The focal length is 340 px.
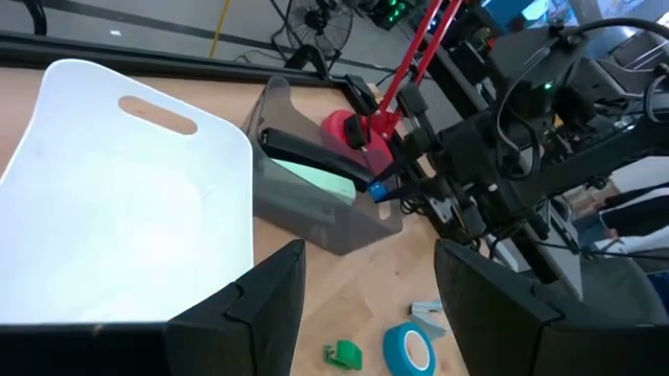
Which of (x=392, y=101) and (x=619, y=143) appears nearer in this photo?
(x=619, y=143)

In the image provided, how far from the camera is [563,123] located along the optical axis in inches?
14.03

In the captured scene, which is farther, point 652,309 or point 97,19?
point 97,19

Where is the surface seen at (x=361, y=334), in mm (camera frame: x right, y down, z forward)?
(26, 158, 371)

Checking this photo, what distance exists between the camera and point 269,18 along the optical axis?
109.63 inches

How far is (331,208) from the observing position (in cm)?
34.1

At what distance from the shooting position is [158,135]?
0.278 metres

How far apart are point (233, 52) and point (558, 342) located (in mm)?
2423

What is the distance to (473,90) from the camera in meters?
0.912

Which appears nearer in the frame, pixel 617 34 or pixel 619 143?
pixel 619 143

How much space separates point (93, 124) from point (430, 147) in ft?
1.012

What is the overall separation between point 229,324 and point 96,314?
0.739 ft

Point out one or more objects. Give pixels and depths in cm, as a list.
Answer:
- white bin (124, 209): 27.0 cm

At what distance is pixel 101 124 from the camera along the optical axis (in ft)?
0.842

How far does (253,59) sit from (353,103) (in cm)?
186.6

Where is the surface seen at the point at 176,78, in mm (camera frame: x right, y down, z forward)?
(-185, -130, 386)

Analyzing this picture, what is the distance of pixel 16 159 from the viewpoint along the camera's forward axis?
0.191m

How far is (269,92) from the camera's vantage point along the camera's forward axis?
1.237 feet
